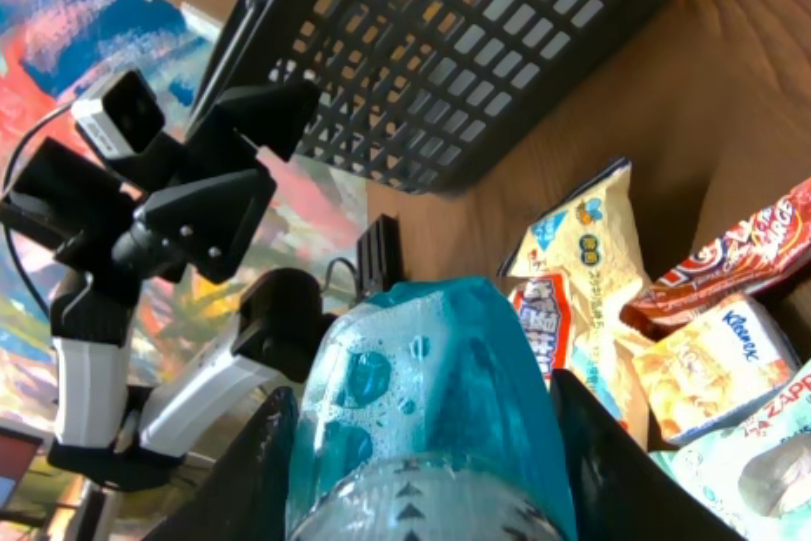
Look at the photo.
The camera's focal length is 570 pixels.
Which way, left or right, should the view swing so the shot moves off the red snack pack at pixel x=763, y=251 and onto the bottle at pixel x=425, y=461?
left
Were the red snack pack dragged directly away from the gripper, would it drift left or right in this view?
right
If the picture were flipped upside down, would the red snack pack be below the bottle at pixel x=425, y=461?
yes
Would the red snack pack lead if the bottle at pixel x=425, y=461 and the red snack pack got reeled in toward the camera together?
no
